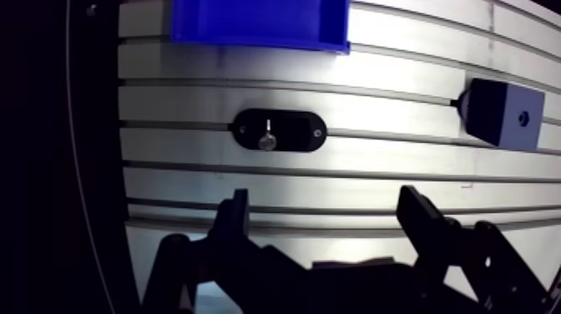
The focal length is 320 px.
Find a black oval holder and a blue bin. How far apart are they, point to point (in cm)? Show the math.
Black oval holder: at (292, 130), depth ~ 34.7 cm
Blue bin: at (258, 22), depth ~ 32.6 cm
Offset across the image ~ 12.3 cm
Depth offset = 34.7 - 32.6 = 2.1 cm
Total distance = sqrt(offset across the image**2 + depth offset**2) = sqrt(12.3**2 + 2.1**2) = 12.5 cm
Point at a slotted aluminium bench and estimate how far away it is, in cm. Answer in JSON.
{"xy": [334, 179], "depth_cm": 37.7}
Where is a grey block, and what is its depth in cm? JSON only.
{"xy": [492, 113], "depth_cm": 30.3}
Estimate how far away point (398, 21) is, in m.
0.324
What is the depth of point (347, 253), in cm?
39.2
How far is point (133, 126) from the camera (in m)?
0.363
